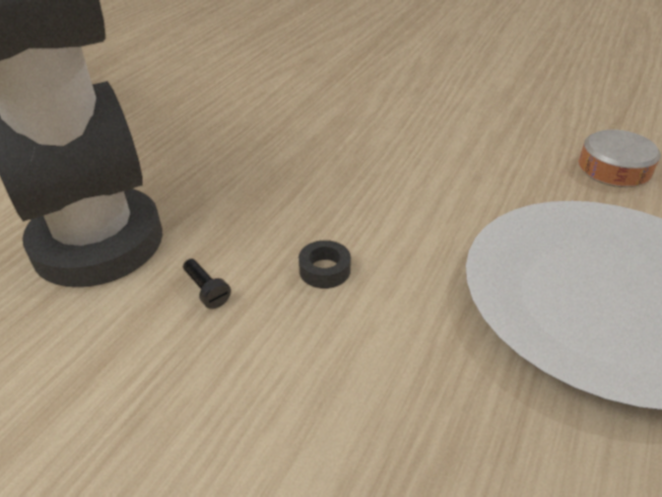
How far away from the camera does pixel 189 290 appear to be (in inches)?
22.29

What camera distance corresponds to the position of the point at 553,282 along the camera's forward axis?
566 millimetres

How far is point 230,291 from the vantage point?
544mm

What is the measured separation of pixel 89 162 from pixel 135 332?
0.533 feet

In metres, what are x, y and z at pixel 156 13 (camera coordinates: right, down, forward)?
(-0.374, -0.502, 1.196)

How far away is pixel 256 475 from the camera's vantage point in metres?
0.419

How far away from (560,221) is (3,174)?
54.8cm

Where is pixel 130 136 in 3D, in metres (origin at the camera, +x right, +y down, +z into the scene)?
(-0.185, -0.103, 0.516)

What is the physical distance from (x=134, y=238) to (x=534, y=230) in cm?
42.0

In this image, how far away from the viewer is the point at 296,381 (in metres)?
0.483

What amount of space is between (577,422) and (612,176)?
13.74 inches

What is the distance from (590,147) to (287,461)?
1.716 ft

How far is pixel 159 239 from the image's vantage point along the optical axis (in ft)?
2.002

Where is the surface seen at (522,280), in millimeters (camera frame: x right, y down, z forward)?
(189, 32, 569)

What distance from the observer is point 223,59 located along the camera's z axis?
1003 mm

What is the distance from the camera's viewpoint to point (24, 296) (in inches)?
22.08

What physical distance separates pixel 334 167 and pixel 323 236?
140 millimetres

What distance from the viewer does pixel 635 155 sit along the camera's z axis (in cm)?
68.3
